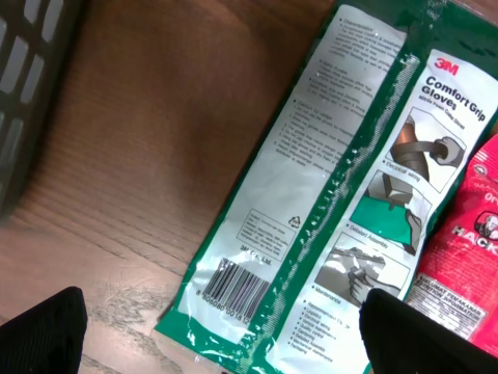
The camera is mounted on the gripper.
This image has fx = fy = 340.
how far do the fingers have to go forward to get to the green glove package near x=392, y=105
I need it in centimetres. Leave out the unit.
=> 15.2
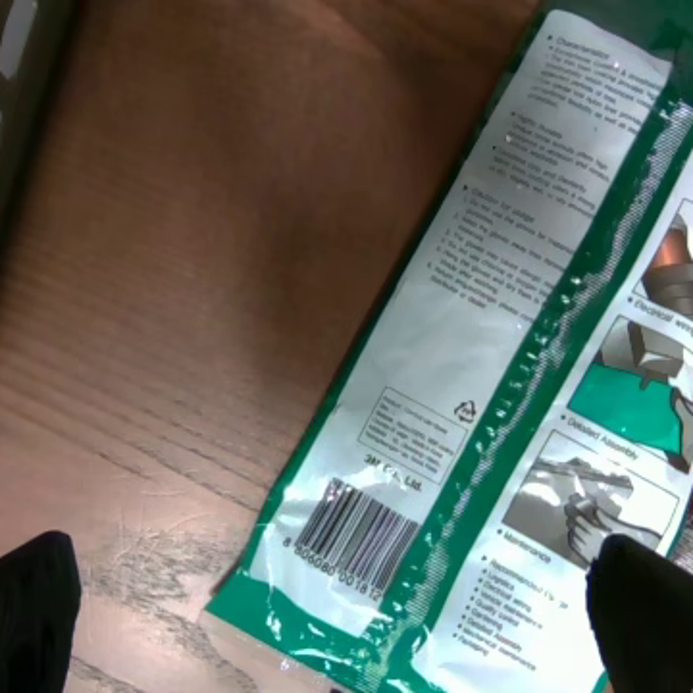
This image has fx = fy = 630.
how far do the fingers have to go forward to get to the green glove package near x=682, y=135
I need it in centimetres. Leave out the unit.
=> 16.4
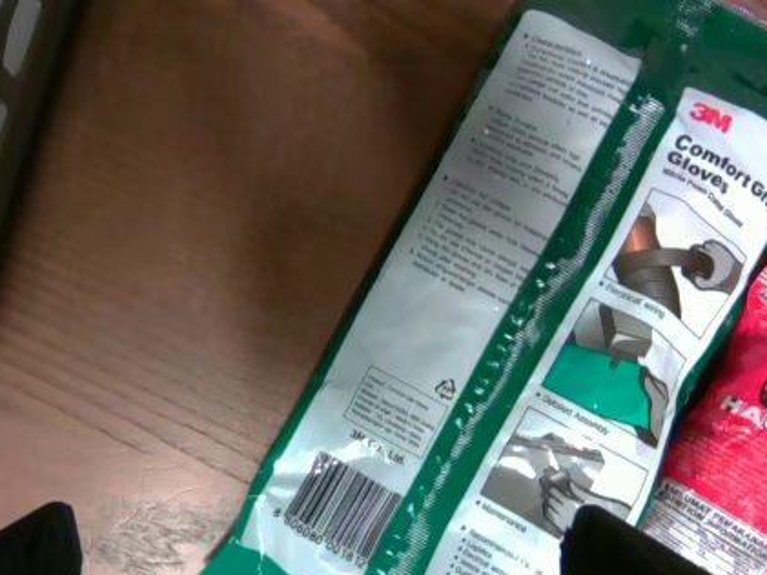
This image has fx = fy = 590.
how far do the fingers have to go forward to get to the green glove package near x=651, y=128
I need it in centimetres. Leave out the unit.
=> 16.4
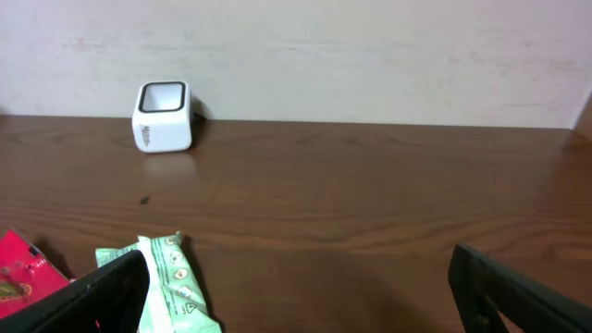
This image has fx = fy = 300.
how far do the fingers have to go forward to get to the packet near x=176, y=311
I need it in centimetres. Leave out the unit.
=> 9.2
